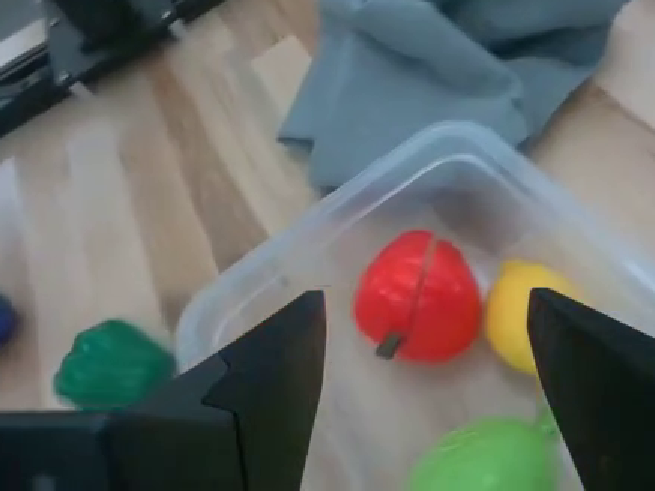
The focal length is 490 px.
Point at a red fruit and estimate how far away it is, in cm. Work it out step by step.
Position in the image: (418, 293)
Endpoints: (381, 250), (456, 353)
Span in pixels = √((456 - 381)² + (353 - 250)²) = 127 px
Real span ≈ 5.7 cm
Depth = focal length × real span / span in pixels = 490 × 5.7 / 127 = 22.0 cm
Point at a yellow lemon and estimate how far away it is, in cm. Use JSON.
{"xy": [525, 275], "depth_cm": 21.7}
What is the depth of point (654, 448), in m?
0.06
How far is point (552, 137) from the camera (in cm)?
29.4
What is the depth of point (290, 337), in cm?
8.1
